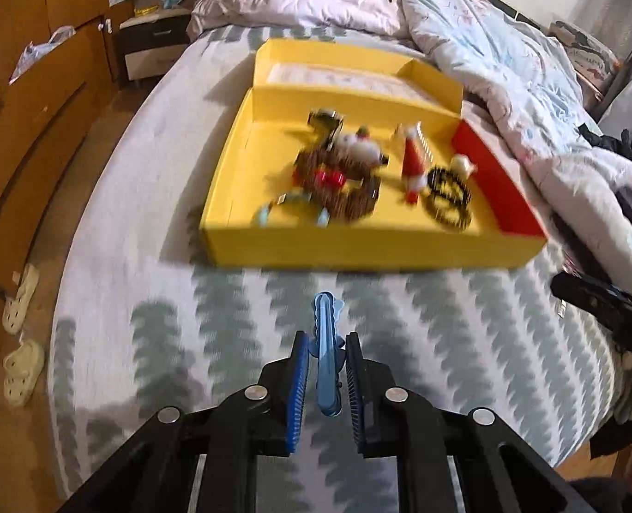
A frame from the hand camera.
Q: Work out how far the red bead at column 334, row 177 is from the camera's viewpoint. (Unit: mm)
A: 283 mm
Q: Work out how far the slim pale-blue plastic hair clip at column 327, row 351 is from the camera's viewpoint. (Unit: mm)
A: 106 mm
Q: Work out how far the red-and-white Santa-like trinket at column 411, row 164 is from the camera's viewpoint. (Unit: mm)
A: 286 mm
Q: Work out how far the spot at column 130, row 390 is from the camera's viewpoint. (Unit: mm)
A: 169 mm
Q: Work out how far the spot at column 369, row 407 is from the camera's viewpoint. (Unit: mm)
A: 69 mm
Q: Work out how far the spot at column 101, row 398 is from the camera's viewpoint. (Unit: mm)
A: 160 mm
